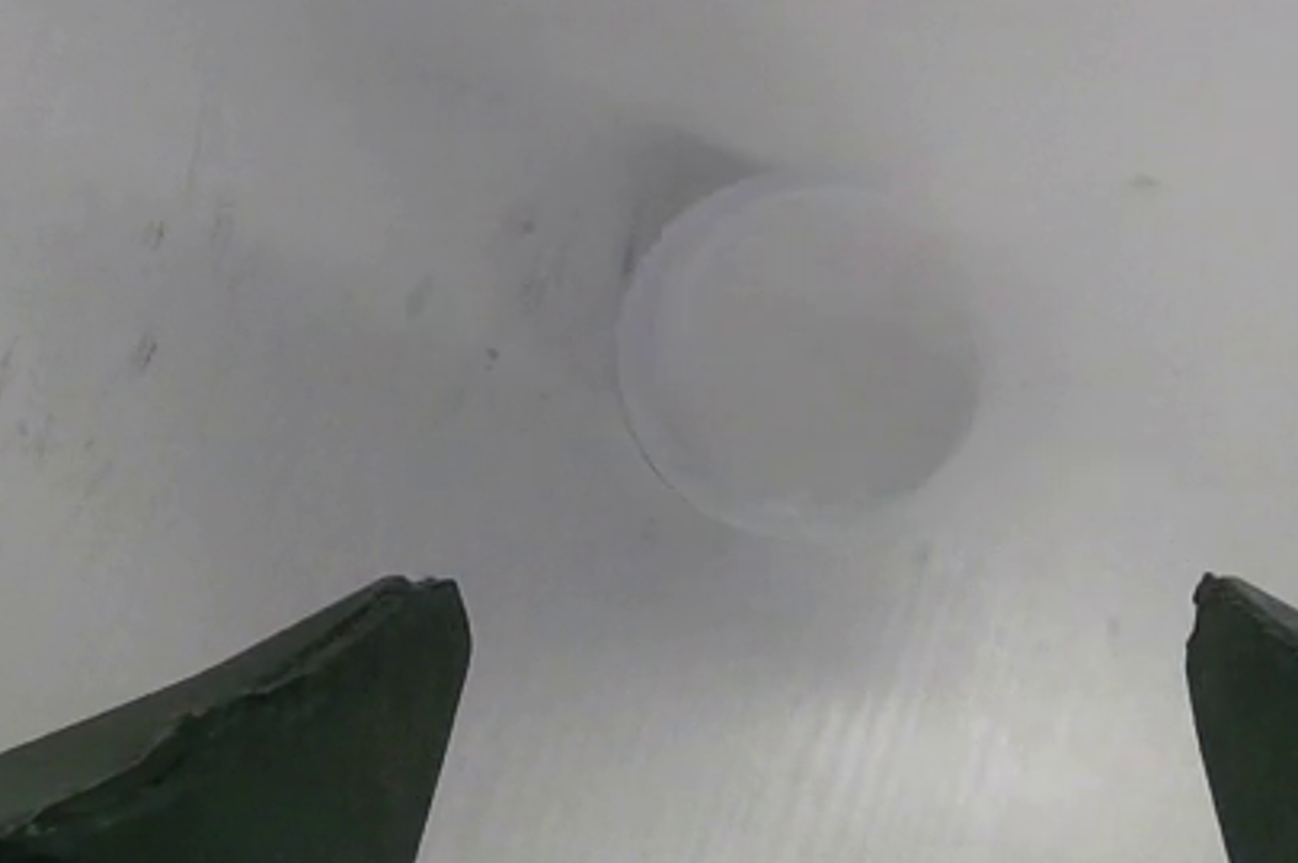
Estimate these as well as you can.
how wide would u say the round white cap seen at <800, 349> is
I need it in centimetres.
~6.8 centimetres
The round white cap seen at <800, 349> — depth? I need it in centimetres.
~23.1 centimetres
